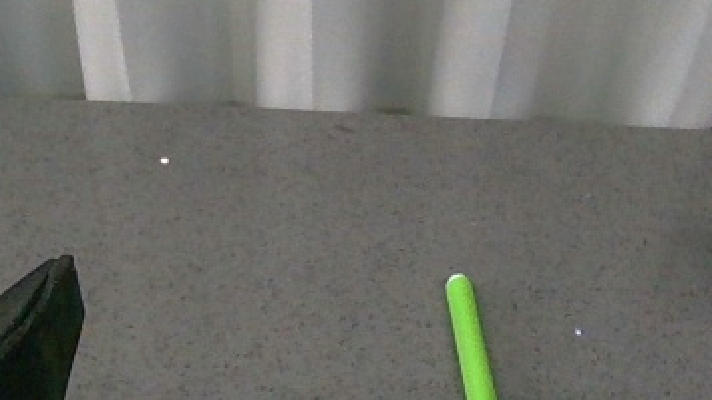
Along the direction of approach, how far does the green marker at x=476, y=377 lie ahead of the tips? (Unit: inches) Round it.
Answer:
About 8 inches
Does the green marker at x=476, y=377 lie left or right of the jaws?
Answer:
Right
